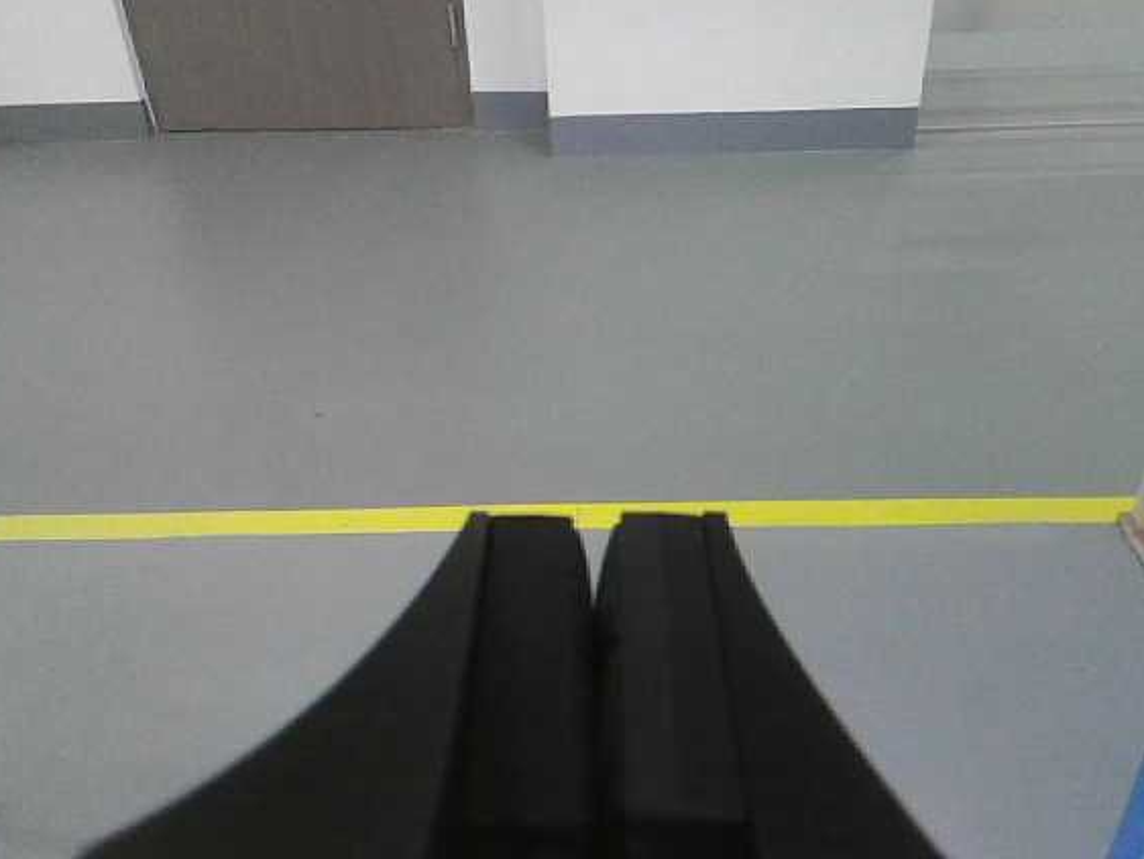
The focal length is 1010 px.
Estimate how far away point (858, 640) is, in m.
1.244
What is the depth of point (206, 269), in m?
2.200
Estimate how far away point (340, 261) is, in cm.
221.0
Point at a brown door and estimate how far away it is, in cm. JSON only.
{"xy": [281, 5], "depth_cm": 276.3}
